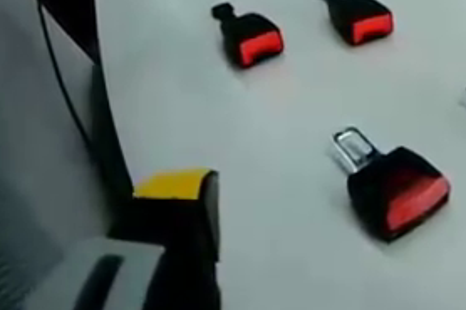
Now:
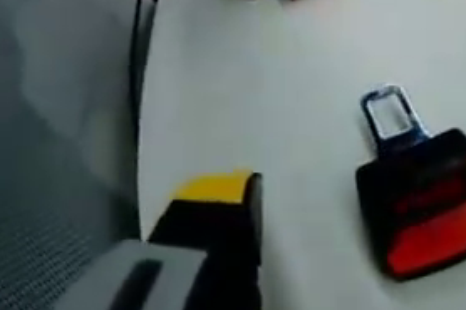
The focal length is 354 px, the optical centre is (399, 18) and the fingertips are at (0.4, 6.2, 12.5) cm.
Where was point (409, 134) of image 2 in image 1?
[373, 153]
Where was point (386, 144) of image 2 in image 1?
[361, 160]
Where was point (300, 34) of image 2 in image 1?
[256, 96]
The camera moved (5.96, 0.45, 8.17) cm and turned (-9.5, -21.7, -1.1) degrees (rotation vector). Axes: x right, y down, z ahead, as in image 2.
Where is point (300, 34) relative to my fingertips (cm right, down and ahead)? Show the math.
In image 1: (256, 96)
Lens distortion: too large to triangulate
Depth by eye ≈ 23.3 cm
Right of the camera ≈ -6.7 cm
Down from the camera ≈ 1.0 cm
From the fingertips = (right, down, depth) − fingertips = (-6.7, 1.0, 23.3) − (0.4, 6.2, 12.5) = (-7.1, -5.2, 10.8) cm
Between the fingers? no
